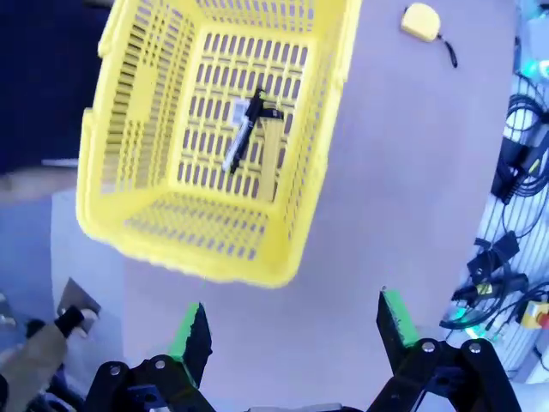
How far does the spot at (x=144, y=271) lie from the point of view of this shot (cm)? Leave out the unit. 52.9
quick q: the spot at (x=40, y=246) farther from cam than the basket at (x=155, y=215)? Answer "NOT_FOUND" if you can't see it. Yes
